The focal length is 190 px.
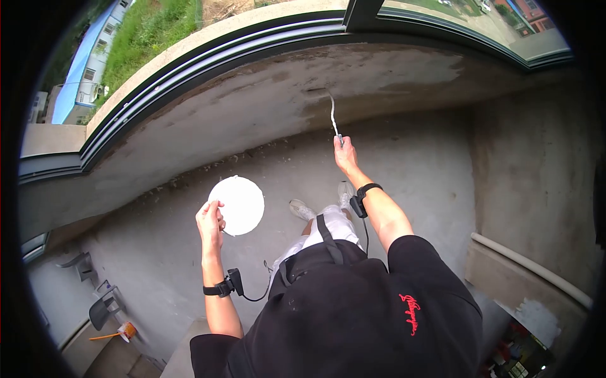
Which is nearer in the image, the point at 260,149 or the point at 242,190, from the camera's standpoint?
the point at 242,190

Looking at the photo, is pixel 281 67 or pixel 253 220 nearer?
pixel 281 67

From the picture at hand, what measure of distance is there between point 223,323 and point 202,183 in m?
1.373

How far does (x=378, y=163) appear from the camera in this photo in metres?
1.410

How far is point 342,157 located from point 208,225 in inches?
17.24

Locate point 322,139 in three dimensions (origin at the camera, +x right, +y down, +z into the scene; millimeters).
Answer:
(63, -430, 1331)

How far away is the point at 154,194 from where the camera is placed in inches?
53.16

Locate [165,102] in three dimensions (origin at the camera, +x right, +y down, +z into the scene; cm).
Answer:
(-36.1, -23.8, 32.3)

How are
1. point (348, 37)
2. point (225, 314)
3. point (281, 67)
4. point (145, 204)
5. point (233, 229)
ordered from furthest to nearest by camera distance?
point (145, 204) → point (233, 229) → point (281, 67) → point (225, 314) → point (348, 37)

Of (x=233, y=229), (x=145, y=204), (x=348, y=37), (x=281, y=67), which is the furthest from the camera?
(x=145, y=204)

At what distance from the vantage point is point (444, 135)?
1335 millimetres

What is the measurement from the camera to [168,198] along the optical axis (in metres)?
1.377

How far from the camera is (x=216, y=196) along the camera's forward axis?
1.763 ft

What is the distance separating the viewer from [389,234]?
0.393m

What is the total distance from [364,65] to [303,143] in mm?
906

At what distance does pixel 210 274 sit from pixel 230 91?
459 mm

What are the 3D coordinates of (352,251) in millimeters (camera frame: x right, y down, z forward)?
(116, 156, 564)

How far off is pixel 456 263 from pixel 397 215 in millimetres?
2030

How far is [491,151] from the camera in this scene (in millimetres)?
1097

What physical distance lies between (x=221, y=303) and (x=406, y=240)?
0.422 meters

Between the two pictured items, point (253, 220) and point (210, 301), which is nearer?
point (210, 301)

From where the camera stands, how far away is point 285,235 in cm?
142.6

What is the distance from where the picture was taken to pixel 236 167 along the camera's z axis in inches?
54.04
